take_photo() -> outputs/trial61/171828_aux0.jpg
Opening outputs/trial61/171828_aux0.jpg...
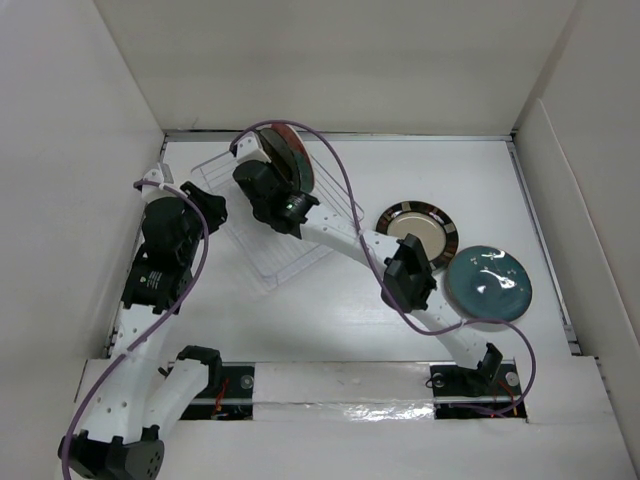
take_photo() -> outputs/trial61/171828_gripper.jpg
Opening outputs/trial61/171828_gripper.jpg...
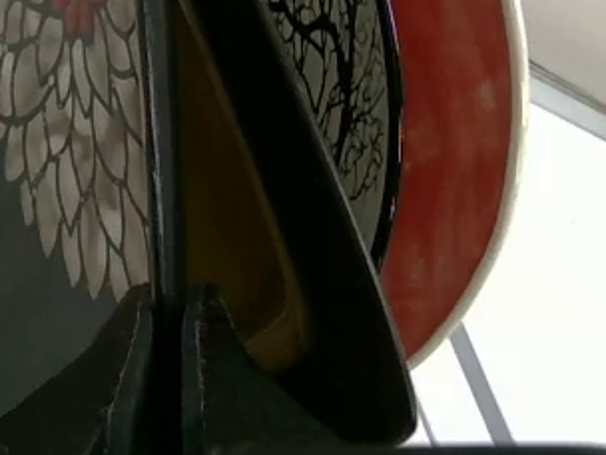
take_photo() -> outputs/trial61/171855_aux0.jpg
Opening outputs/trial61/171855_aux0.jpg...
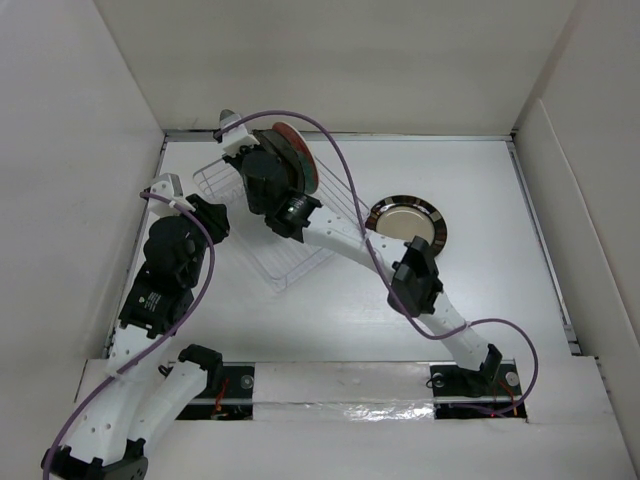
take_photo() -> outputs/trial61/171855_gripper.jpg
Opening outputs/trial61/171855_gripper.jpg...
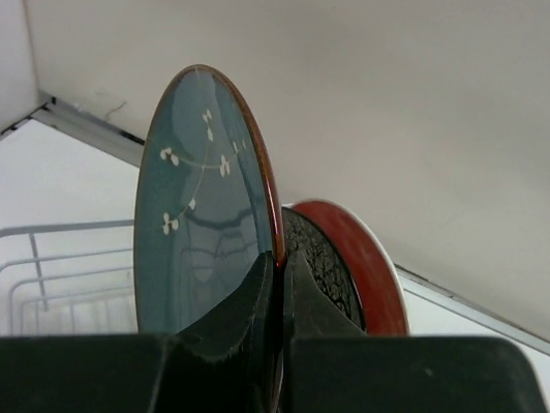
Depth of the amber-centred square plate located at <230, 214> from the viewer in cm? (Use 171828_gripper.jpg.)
about 16.9cm
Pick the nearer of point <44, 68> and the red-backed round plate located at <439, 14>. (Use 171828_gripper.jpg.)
point <44, 68>
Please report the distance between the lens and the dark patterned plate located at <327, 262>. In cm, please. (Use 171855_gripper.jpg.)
about 29.2cm
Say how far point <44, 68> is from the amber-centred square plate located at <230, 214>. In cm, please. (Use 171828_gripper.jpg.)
about 5.2cm
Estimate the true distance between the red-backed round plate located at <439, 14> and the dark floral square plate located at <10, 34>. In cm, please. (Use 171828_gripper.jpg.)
about 10.3cm
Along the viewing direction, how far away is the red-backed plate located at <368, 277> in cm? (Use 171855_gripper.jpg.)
about 28.3cm
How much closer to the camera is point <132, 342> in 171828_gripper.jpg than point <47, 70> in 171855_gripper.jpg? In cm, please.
45.4cm
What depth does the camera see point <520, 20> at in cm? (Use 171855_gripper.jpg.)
about 35.7cm
